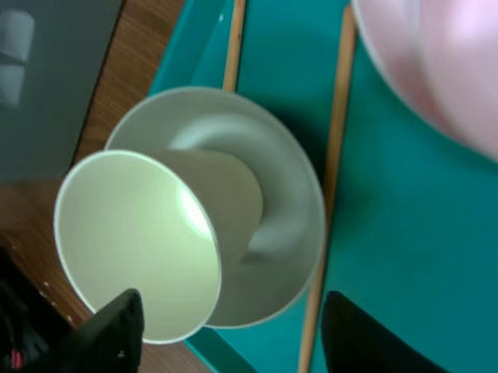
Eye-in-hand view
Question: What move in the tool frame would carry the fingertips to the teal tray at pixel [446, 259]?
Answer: right by 0.105 meters, down by 0.029 meters and forward by 0.062 meters

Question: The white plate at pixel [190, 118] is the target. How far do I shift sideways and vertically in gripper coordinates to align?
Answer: left by 0.022 meters and up by 0.029 meters

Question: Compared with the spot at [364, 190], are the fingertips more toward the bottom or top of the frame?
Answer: bottom

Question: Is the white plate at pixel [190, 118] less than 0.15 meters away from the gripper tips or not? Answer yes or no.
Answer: yes

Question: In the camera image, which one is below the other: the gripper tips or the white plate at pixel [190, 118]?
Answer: the gripper tips

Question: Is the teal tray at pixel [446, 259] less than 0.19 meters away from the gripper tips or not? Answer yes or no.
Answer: yes

